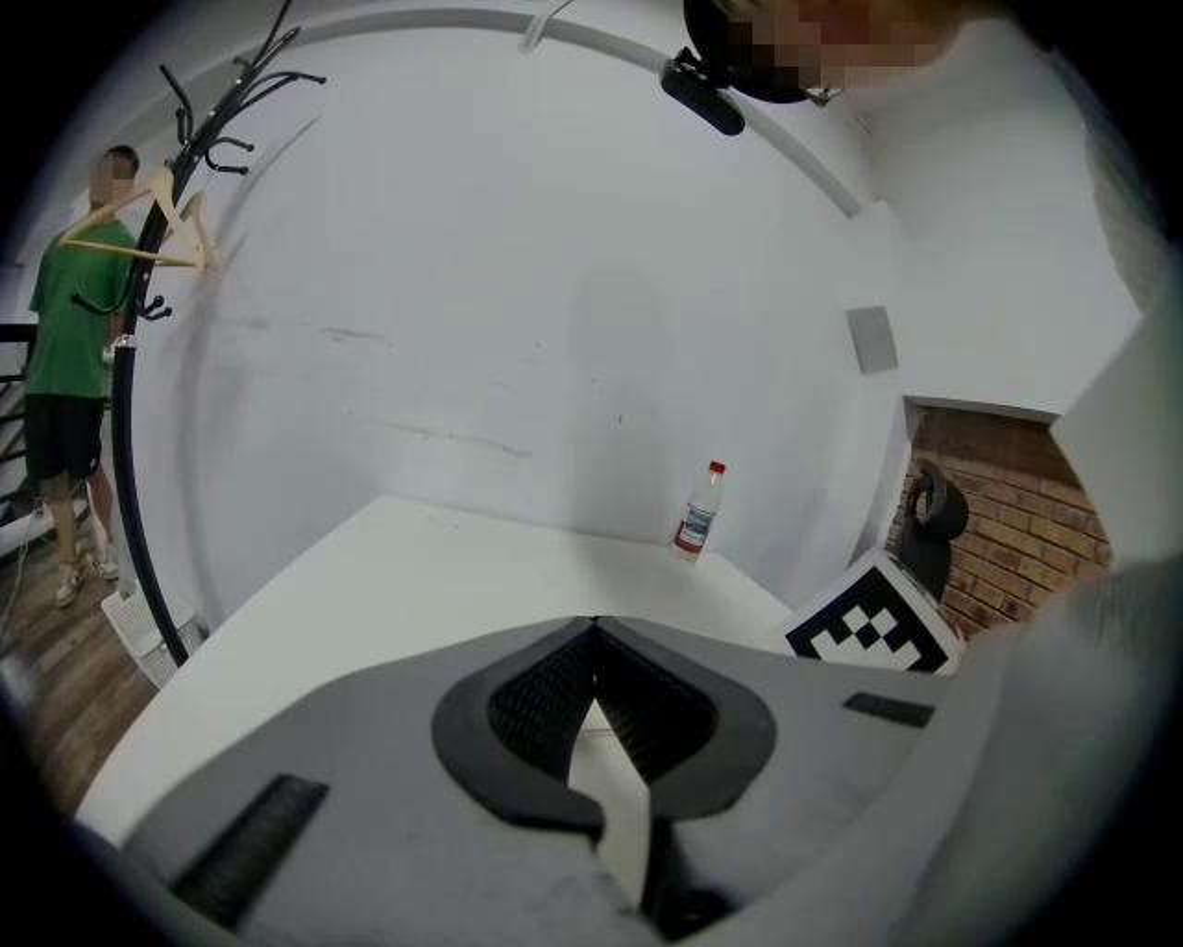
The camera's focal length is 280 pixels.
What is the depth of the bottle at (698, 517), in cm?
59.6
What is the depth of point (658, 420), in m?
0.609
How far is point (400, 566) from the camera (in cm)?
31.7
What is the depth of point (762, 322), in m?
0.627
